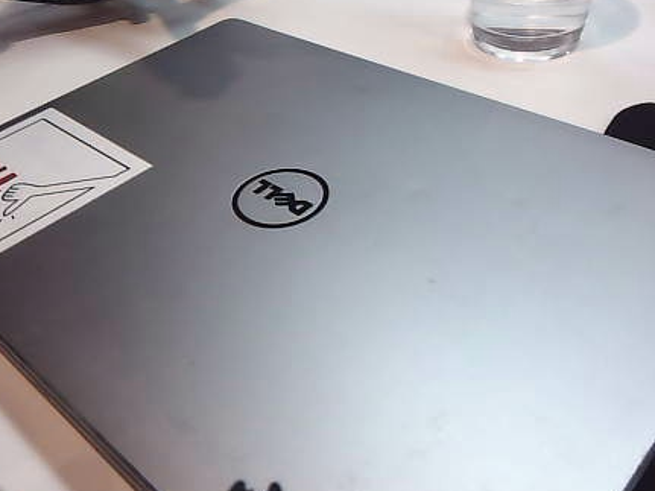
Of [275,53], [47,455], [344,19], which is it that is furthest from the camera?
[344,19]

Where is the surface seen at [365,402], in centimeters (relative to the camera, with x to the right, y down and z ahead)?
(1.1, 4.6, 20.4)

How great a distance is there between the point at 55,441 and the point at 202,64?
0.222m

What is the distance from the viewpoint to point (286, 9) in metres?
0.482

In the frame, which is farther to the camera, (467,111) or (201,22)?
(201,22)

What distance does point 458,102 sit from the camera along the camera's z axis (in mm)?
323

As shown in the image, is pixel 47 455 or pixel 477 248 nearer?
pixel 47 455

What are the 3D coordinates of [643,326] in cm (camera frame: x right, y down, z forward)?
(9.8, 2.5, 21.6)

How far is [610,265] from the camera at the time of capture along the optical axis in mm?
237

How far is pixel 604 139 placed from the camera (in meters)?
0.291

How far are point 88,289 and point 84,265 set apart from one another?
0.014 m

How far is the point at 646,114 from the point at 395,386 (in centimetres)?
21.8

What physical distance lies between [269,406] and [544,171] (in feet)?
0.490

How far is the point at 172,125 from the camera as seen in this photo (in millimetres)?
331

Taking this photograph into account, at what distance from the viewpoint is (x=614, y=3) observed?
0.448m

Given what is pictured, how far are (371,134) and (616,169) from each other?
10.3 centimetres

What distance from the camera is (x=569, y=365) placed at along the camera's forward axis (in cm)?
20.8

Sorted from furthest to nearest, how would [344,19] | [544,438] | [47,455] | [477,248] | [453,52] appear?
[344,19] → [453,52] → [477,248] → [47,455] → [544,438]

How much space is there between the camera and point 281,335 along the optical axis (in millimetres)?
226

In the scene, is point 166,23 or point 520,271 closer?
point 520,271

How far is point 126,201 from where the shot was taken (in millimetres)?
289

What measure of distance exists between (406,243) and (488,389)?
0.068 m

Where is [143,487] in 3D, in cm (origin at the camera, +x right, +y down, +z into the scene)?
(-5.1, 6.8, 19.4)
